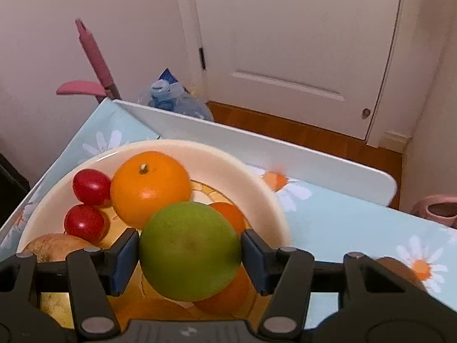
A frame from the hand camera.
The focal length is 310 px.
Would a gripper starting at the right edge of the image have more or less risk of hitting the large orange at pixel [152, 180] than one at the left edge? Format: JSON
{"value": "less"}
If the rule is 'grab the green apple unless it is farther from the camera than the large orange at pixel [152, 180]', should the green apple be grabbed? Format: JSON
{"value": "yes"}
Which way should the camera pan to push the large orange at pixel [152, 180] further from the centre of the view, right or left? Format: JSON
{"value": "right"}
